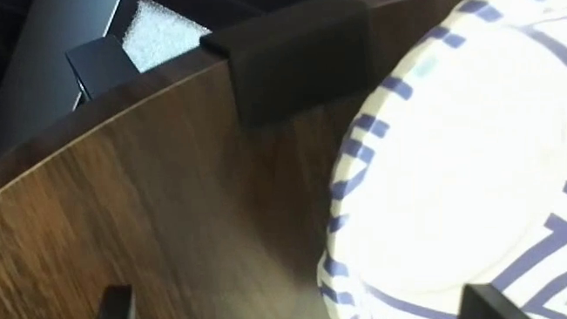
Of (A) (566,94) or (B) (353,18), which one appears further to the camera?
(A) (566,94)

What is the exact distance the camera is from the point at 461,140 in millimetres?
261

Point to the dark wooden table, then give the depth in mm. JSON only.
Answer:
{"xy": [178, 272], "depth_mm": 224}

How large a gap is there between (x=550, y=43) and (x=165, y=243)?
0.500 feet

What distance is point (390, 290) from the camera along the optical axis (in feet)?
0.855

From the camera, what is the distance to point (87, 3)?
757 mm

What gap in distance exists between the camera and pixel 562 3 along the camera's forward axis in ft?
0.711

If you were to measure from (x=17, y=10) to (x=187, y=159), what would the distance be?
1008 mm

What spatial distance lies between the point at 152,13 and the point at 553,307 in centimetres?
47.4

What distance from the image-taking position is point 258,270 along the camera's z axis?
0.242 m

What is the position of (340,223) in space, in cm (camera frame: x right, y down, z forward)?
(1.7, 2.0, 19.8)

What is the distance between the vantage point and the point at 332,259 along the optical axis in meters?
0.203

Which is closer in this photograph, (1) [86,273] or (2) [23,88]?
(1) [86,273]

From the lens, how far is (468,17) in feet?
0.653

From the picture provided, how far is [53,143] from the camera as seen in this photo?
19.3 centimetres

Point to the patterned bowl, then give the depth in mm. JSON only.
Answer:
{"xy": [490, 168], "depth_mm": 274}

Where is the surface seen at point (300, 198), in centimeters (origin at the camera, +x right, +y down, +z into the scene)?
(0.6, 1.4, 23.9)

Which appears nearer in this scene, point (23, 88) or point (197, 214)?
point (197, 214)

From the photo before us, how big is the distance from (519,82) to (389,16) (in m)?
0.060
